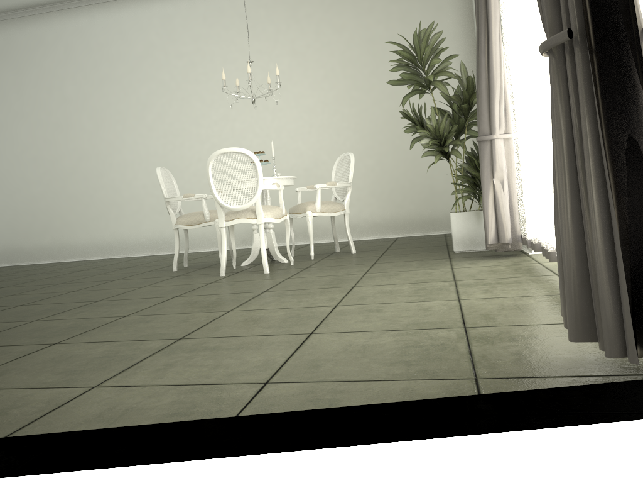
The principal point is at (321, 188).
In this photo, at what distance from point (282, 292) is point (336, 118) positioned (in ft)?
15.0

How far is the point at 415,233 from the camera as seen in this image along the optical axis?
749cm

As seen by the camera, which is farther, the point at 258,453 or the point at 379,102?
the point at 379,102

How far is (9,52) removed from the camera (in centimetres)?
882

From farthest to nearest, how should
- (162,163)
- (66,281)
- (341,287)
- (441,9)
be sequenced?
(162,163) → (441,9) → (66,281) → (341,287)

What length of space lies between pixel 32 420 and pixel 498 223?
344 cm

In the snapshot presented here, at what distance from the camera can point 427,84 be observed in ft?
16.4

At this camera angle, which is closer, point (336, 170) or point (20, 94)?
point (336, 170)

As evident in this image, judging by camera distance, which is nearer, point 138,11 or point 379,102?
point 379,102

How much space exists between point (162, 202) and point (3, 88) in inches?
130

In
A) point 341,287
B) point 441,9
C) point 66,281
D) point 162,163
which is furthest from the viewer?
point 162,163

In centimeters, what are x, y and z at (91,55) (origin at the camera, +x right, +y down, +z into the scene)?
(-353, -205, 852)

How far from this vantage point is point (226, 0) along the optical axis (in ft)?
26.5

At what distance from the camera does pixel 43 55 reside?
28.5ft

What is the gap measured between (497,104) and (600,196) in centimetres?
267

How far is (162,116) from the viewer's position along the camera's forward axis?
8.27m

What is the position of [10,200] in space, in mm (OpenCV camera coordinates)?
(-4932, 189, 8787)

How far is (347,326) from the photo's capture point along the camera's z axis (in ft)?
7.73

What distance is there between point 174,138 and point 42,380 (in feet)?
21.6

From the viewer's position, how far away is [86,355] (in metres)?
2.24

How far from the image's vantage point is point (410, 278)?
360 cm

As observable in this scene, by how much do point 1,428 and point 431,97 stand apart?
6.69 meters

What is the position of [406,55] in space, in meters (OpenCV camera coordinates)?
(0.75, -1.18, 4.89)
